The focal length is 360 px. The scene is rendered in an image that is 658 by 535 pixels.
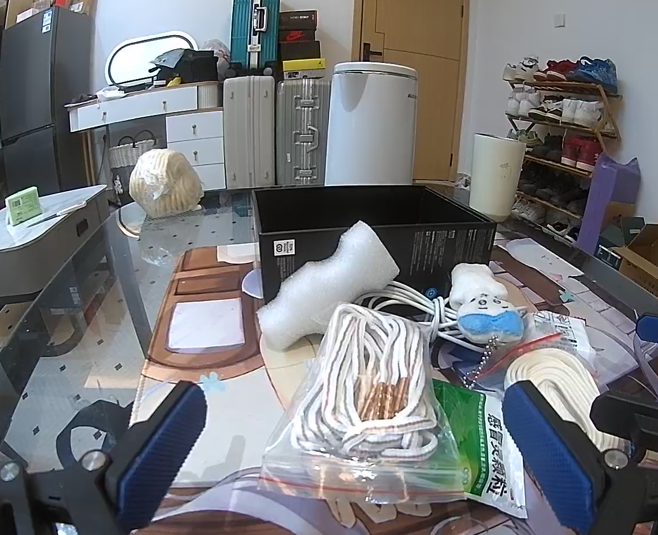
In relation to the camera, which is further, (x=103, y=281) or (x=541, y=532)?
(x=103, y=281)

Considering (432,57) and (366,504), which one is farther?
(432,57)

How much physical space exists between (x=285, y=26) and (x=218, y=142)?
828 mm

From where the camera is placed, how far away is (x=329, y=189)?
12.65 inches

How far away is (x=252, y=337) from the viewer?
23.8 centimetres

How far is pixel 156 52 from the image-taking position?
183.3 centimetres

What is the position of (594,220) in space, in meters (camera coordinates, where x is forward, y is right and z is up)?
(1.228, 1.151, 0.220)

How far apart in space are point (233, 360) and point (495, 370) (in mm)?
160

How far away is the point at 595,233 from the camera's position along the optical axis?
1227 mm

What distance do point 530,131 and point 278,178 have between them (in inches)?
59.56

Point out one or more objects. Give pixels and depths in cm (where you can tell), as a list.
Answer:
- shoe rack [560, 127]: 141.4 cm
- wrapped yarn ball [164, 182]: 45.5 cm
- white appliance [372, 122]: 47.8 cm
- green packet [485, 445]: 14.2 cm
- glass table [40, 370]
- bagged white rope coil [554, 382]

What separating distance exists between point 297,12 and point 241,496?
233.0 cm

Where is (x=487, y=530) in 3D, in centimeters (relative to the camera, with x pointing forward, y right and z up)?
(11.0, 6.5, -11.2)

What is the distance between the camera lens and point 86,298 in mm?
283

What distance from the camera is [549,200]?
61.60 inches

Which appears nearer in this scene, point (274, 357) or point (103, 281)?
point (274, 357)

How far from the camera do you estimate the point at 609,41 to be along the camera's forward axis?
42.67 inches

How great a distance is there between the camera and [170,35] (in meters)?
1.80
